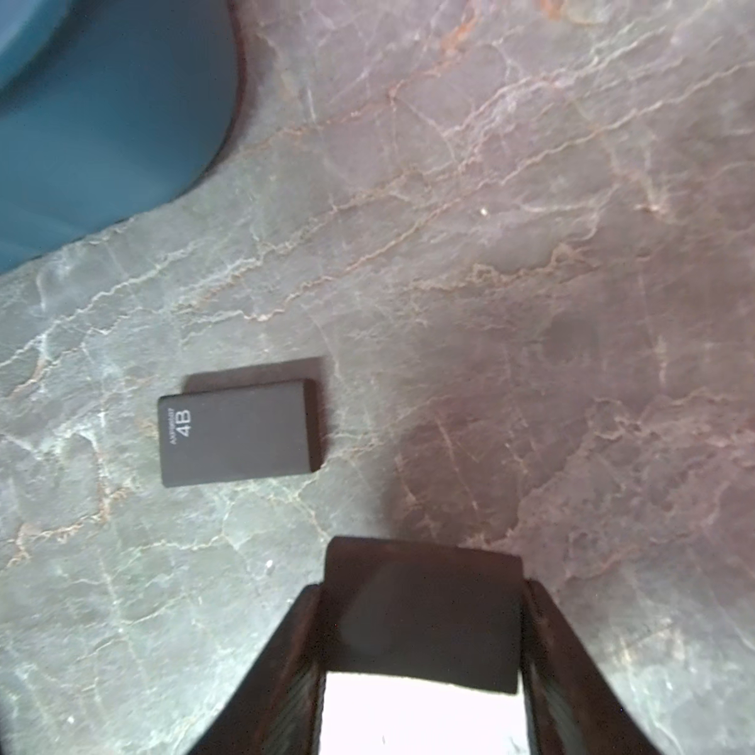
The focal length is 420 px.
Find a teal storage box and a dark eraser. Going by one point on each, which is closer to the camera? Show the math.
Teal storage box: pixel (63, 119), depth ≈ 8.6 cm
Dark eraser: pixel (240, 433), depth ≈ 11.9 cm
Depths: 8.6 < 11.9
Closer: teal storage box
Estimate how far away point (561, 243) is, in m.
0.122
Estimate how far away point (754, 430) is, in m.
0.113
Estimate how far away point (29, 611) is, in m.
0.133
